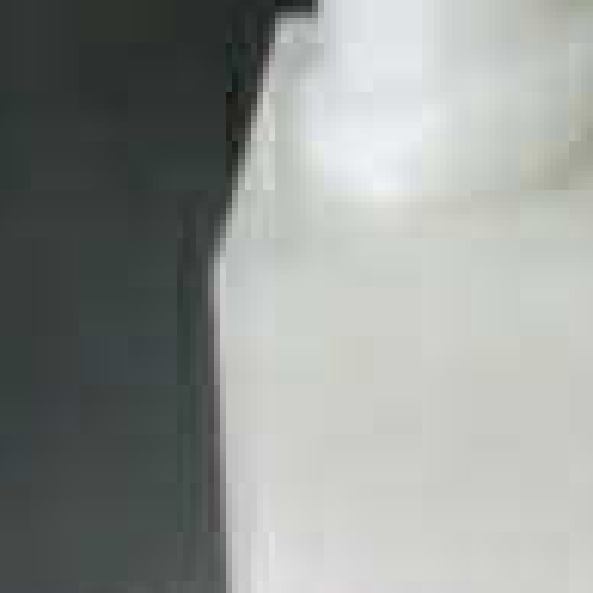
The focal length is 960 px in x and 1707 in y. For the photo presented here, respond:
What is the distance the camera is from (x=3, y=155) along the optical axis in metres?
0.159

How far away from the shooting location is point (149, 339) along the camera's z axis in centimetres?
16.4

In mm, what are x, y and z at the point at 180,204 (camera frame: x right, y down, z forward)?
(-19, -8, 158)

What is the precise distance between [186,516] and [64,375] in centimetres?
2.5

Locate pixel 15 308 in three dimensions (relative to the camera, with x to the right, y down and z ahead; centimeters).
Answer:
(-4.6, 0.1, 16.5)

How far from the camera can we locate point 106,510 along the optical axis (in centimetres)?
17.2

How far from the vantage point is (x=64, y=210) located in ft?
0.525

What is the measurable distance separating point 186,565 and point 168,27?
54 mm

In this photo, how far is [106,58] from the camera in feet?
0.503

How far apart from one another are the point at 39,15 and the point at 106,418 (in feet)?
0.131

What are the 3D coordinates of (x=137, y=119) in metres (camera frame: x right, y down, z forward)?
(-0.025, -0.016, 0.155)

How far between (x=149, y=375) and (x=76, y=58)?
0.106ft

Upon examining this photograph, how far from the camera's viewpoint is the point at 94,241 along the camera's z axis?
0.527 feet

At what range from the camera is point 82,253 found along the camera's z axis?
16.1cm

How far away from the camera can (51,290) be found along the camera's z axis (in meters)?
0.163

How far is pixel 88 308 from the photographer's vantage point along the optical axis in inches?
6.44
